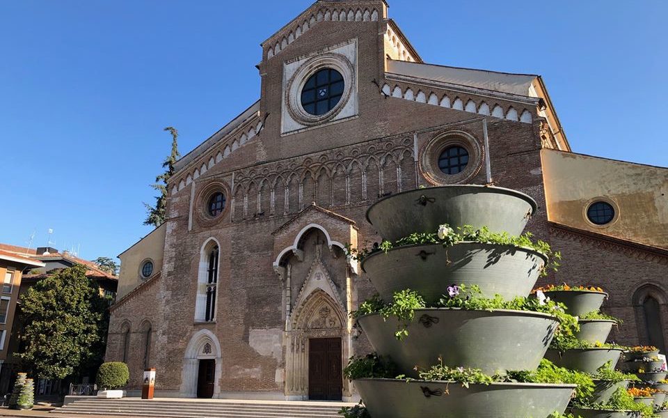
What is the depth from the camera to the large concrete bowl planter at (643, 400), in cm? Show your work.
Opposite edges: (634, 400), (654, 400)
Physical size across the line of sight: about 35.1 cm
Apparent size = 654 - 634 = 20 px
Focal length: about 520 px
Depth = focal length * physical size / apparent size = 520 * 35.1 / 20 = 912.6 cm
